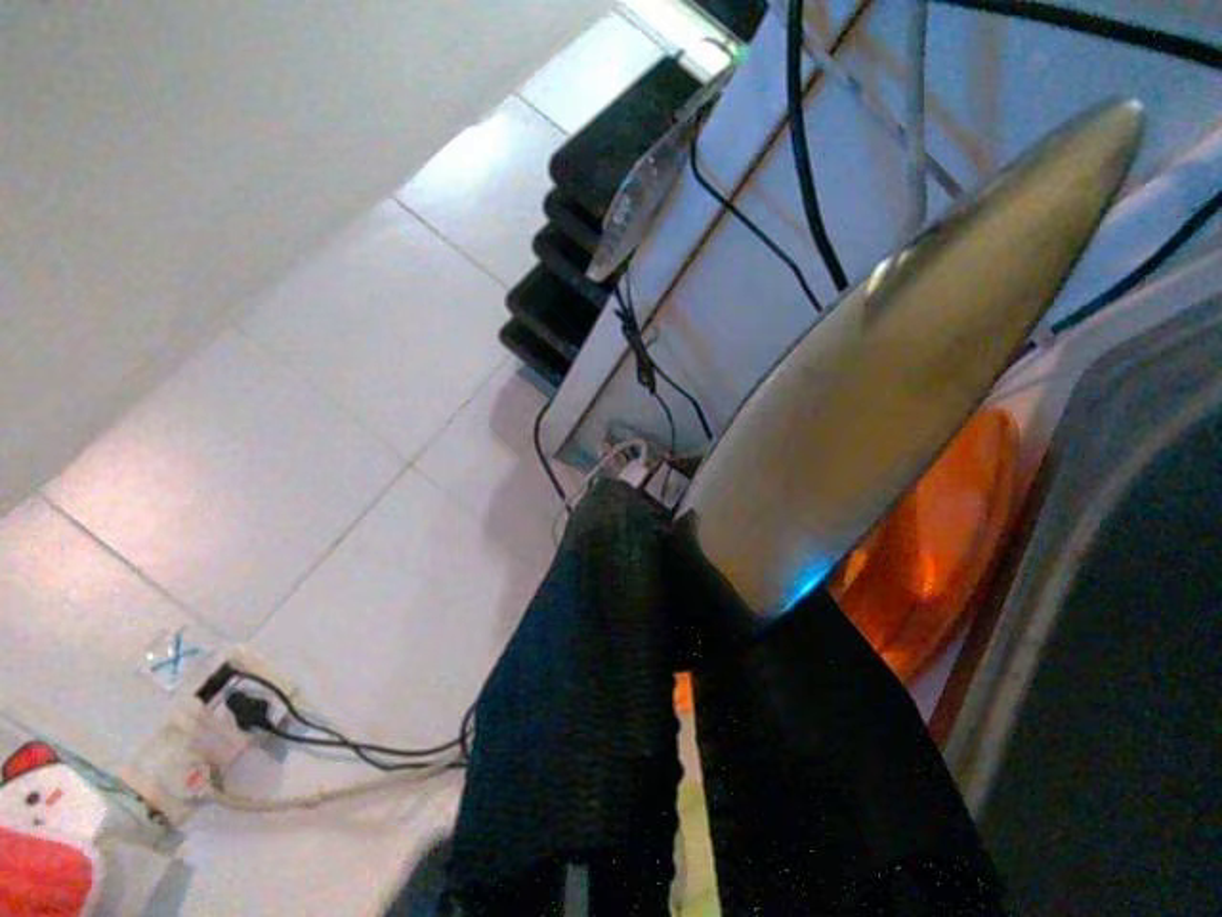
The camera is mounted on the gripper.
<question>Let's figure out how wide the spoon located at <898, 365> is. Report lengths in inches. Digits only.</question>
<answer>0.6</answer>
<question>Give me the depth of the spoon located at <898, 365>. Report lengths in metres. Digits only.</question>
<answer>0.065</answer>
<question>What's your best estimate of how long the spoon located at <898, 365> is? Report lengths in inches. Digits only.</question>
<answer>2.2</answer>
